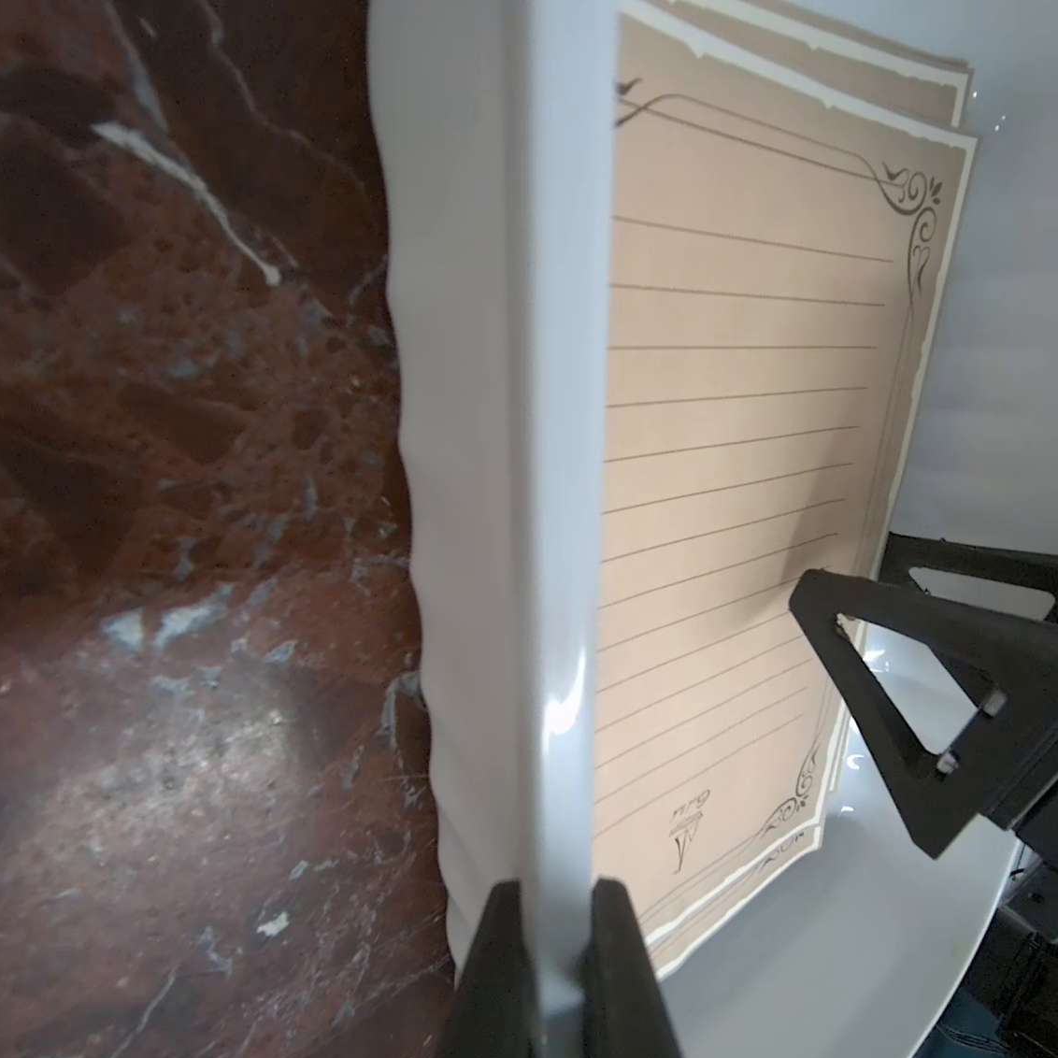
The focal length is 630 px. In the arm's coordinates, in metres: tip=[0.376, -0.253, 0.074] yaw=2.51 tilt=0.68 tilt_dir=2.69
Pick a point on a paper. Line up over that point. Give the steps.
Paper: pixel (785, 193)
Going straight down, the gripper lands at: (392, 721)
Offset right in the image ≈ 0.109 m
Offset up in the image ≈ 0.106 m
Image right, in the arm's axes = (cos(yaw), sin(yaw)) = (cos(2.51), sin(2.51)) = (-0.807, 0.590)
Image up, in the arm's axes = (-sin(yaw), cos(yaw)) = (-0.590, -0.807)
Move = offset right × image right + offset up × image up = 0.109 × (-0.807, 0.590) + 0.106 × (-0.590, -0.807) = (-0.151, -0.021) m
New position = tip + move = (0.376, -0.253) + (-0.151, -0.021) = (0.225, -0.274) m
Length of the move = √((-0.151)² + (-0.021)²) = 0.152 m
Lined up before moving (within 0.02 m)? 0.152 ≥ 0.02, so no
